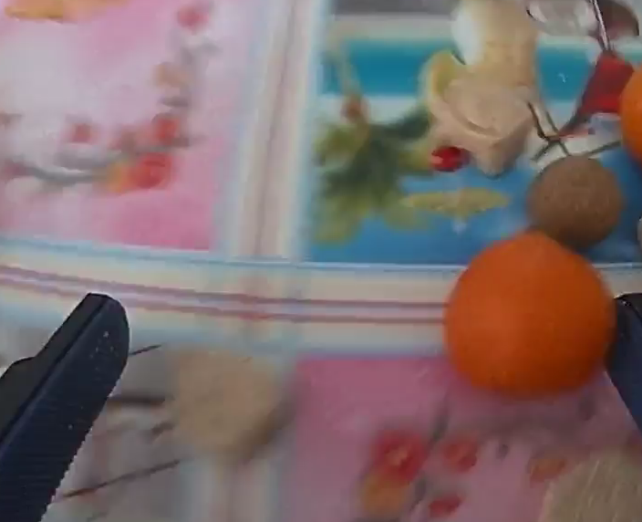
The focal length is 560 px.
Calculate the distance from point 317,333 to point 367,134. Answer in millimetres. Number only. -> 58
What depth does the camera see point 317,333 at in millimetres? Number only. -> 131
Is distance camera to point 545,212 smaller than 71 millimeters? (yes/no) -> no
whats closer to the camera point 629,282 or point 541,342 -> point 541,342
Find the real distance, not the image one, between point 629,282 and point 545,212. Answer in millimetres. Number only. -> 33
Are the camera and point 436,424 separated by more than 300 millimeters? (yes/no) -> no
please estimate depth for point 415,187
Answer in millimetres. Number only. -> 146
